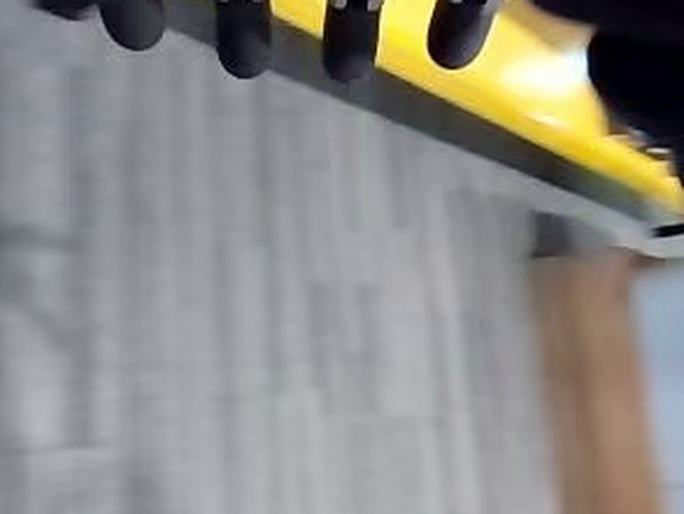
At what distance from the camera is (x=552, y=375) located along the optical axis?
1.401m

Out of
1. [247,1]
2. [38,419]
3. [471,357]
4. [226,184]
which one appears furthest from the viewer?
[471,357]

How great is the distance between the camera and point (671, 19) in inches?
2.89

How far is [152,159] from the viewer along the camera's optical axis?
0.763m

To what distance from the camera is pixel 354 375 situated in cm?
95.3

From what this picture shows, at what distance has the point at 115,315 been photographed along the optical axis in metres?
0.687

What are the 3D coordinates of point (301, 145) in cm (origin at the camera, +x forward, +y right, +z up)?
(97.4, -5.7, 15.2)

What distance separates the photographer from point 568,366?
1396 mm

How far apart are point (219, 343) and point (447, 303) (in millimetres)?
487

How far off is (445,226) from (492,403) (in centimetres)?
29.4

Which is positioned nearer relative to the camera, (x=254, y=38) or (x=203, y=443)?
(x=254, y=38)

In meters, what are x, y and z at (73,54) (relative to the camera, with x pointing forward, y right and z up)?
(0.708, -0.275, 0.207)

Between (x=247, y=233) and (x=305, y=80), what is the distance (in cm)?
28.3

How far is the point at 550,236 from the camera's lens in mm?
1533

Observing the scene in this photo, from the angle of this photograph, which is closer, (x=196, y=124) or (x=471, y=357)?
(x=196, y=124)

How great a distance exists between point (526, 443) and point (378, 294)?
43.5 centimetres

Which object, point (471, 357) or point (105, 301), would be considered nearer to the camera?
point (105, 301)

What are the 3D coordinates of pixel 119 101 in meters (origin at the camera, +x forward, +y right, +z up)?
(0.744, -0.237, 0.166)

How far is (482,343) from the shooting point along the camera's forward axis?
4.019ft

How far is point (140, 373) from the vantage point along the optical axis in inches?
27.47

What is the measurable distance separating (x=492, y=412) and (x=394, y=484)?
0.290 metres

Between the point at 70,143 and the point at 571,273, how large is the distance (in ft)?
3.299

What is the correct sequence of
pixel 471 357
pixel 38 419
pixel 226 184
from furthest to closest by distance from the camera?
1. pixel 471 357
2. pixel 226 184
3. pixel 38 419
